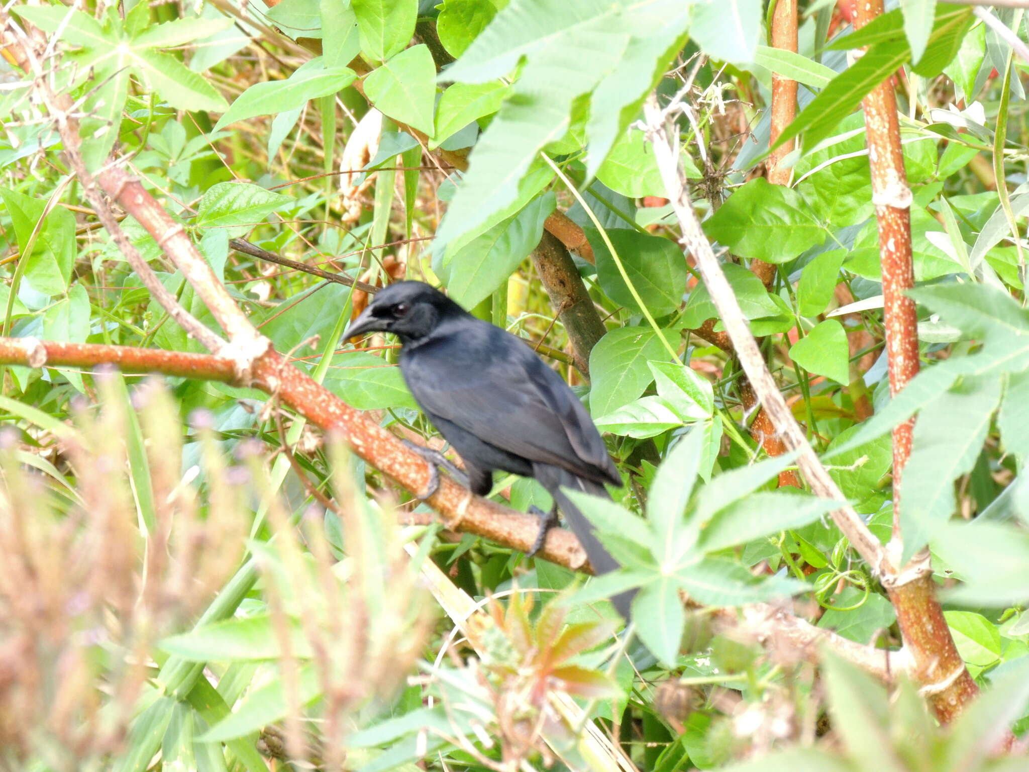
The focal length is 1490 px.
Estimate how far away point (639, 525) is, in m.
0.67
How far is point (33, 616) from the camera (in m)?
0.58
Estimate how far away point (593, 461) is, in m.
0.98
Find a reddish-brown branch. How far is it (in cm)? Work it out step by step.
Location: (892, 243)
Endpoints: (876, 0), (896, 535)
Apparent size = sqrt((896 - 876)**2 + (535 - 0)**2) = 535 px
True size ~ 28.3 cm
Distance from the camera = focal length * true size / apparent size = 1490 * 28.3 / 535 = 78.8 cm
